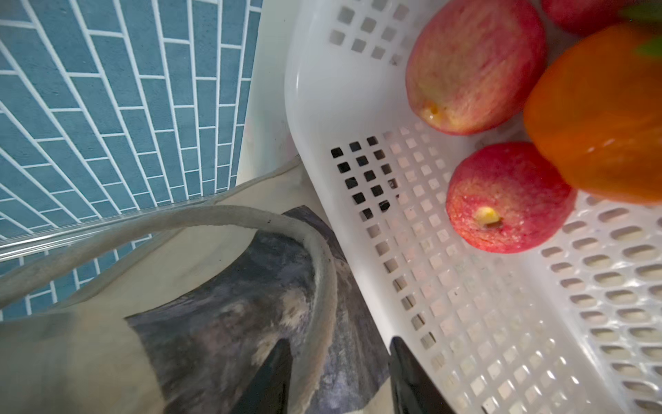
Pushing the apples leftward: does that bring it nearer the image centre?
Yes

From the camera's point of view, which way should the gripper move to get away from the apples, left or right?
Left

